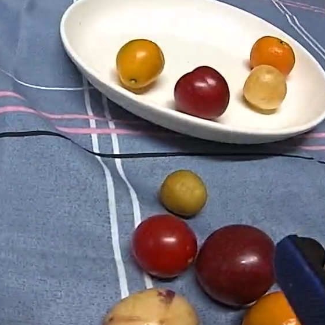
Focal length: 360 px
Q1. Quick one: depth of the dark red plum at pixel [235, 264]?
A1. 151 millimetres or so.

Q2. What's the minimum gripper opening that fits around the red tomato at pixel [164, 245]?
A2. 32 millimetres or so.

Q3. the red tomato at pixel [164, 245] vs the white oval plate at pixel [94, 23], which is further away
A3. The white oval plate is farther.

